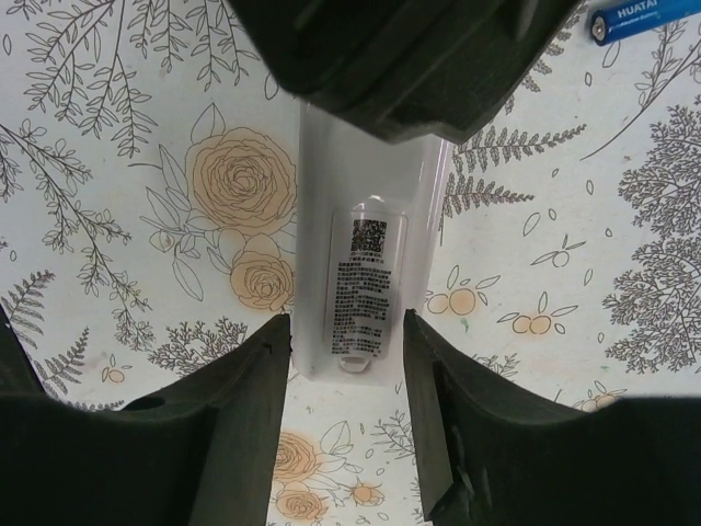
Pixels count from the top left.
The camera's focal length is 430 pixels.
Let me know the depth of point (398, 189). A rough figure will do. Write numbers in words. Answer: Thirteen centimetres
Tell me which of point (37, 343) and point (10, 207) is more distant from the lens. Answer: Point (37, 343)
Which one's further back, point (659, 392) or point (264, 157)? Answer: Point (659, 392)
Please tell me the depth of point (48, 19) as seen from the camera. A rough figure will do. Write numbers in words. Answer: Thirteen centimetres
